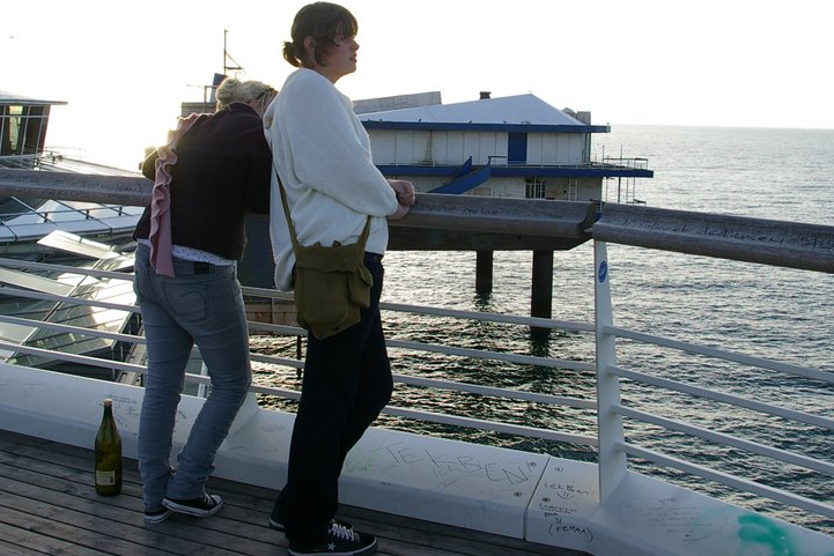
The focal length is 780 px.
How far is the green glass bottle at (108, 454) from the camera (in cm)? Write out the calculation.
Edge pixels: (108, 399), (108, 496)
True span ≈ 38.4 cm
Span in the image = 496 − 399 = 97 px
Distance = focal length × true span ÷ span in the image = 780 × 38.4 ÷ 97 = 308.8 cm
